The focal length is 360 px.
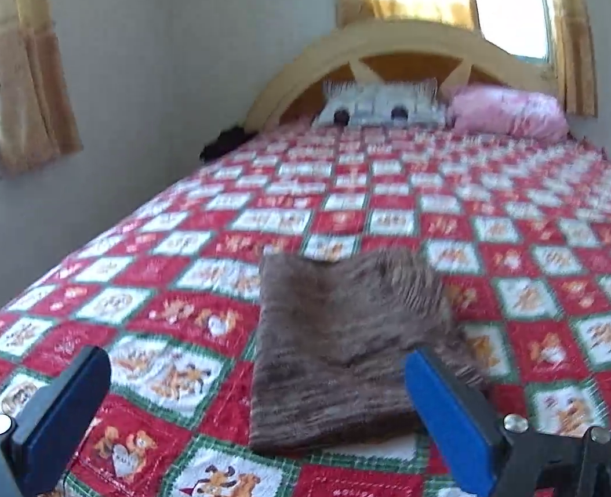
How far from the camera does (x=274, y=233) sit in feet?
1.96

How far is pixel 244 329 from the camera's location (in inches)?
14.93

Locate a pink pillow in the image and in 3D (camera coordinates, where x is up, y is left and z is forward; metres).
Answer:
(503,113), at (0.564, -0.867, 1.275)

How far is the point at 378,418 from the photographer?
237mm

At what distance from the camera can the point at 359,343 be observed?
30.8cm

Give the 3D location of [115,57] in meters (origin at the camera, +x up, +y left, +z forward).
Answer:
(0.982, 0.932, 1.424)

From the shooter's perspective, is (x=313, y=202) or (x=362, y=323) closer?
(x=362, y=323)

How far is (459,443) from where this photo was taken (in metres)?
0.08

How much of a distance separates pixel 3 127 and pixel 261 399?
1304 millimetres

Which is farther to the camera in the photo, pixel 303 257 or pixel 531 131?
pixel 531 131

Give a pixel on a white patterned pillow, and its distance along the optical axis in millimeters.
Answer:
(381, 104), 1490 millimeters

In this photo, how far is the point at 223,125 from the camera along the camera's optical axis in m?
2.01

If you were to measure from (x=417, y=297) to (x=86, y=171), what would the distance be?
61.24 inches

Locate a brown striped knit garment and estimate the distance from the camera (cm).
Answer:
(346, 351), 30.4 cm

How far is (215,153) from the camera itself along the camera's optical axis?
1.73 m

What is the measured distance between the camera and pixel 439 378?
0.314ft

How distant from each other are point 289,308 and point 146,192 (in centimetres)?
172.5

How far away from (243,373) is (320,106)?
5.705 ft

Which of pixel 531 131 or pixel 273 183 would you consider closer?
pixel 273 183

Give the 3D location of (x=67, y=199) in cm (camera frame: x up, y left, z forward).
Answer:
(21.4, 101.8, 127.6)

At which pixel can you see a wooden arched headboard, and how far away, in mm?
(404, 49), 1569 mm
